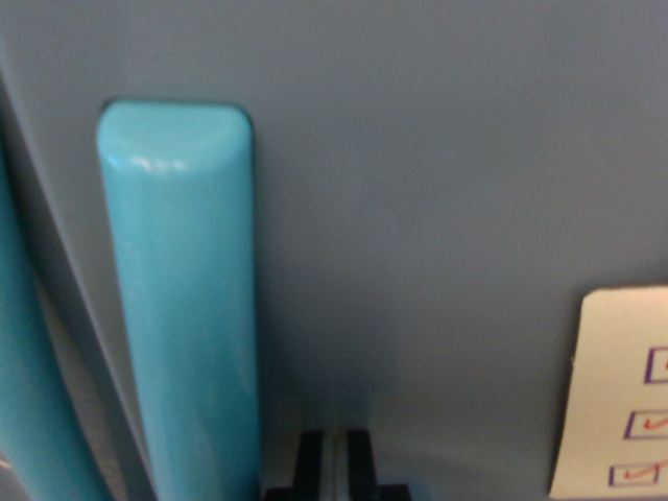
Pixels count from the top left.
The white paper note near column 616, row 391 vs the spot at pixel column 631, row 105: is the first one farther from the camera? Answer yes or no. yes
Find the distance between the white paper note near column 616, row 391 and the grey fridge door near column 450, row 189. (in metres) I get 0.062 metres.
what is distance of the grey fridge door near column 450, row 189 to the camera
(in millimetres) 112 millimetres, roughly.
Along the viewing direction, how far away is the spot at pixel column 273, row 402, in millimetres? Approximately 146 millimetres.
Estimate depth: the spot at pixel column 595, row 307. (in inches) Roughly 4.9 inches from the viewpoint.
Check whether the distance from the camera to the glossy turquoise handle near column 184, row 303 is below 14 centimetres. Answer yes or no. yes
